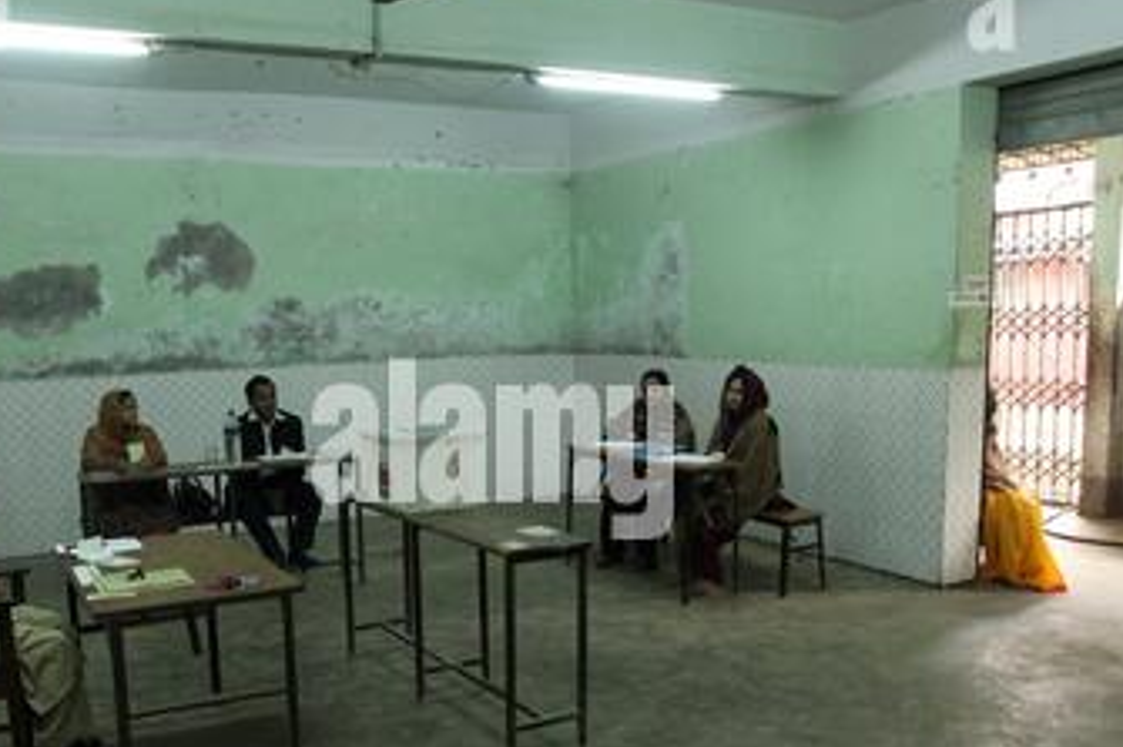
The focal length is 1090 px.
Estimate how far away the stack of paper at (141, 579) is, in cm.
354.9
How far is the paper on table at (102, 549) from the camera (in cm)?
400.0
